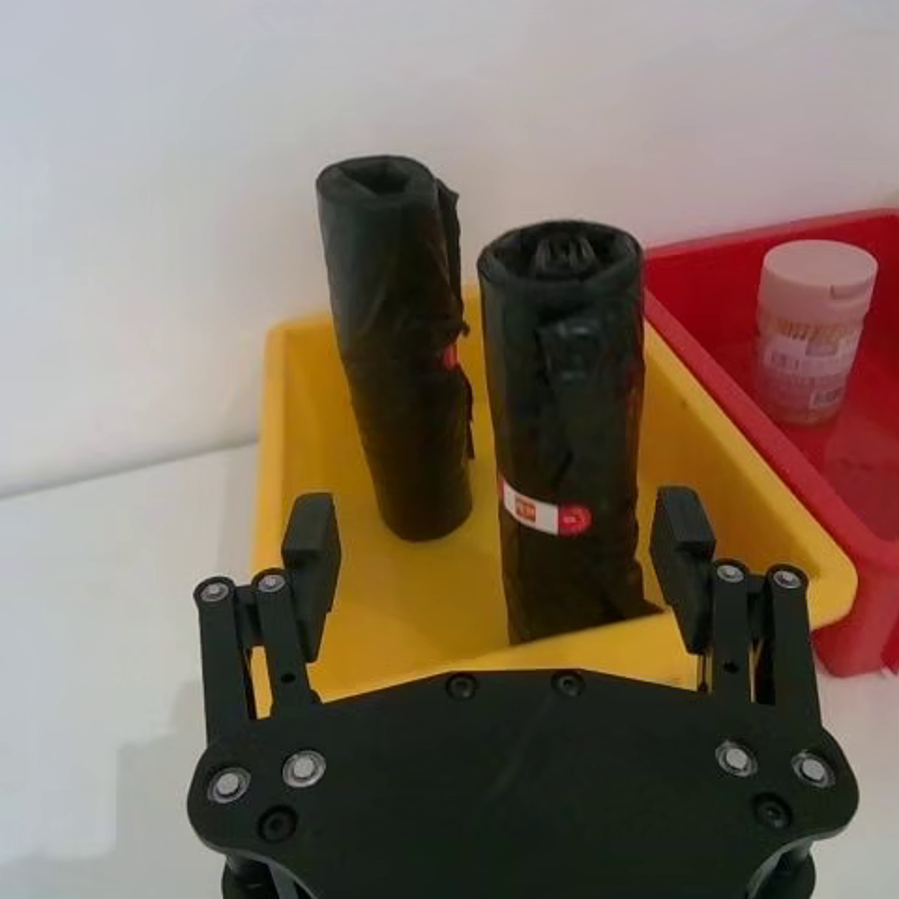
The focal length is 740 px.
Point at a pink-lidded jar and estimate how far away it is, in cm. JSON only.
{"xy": [817, 328], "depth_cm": 34.0}
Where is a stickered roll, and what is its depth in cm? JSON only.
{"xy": [560, 431], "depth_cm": 19.1}
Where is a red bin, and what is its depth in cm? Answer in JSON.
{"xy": [888, 628], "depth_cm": 25.0}
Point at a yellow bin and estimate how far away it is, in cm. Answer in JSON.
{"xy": [293, 401], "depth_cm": 34.0}
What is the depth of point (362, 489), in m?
0.373
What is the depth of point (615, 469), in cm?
20.4
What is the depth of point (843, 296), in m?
0.330
